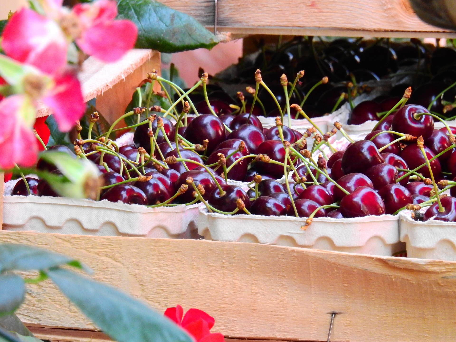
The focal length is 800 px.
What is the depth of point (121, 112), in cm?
80.1
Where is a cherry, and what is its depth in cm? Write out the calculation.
Position in the image: (125, 194)
Endpoints: (104, 193), (146, 197)
Size in the image = √((146 - 104)² + (197 - 193)²) = 42 px
True size ≈ 2.9 cm
Depth = focal length × true size / size in the image = 800 × 2.9 / 42 = 55.2 cm
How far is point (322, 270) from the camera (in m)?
0.494
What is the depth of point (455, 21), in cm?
35.6
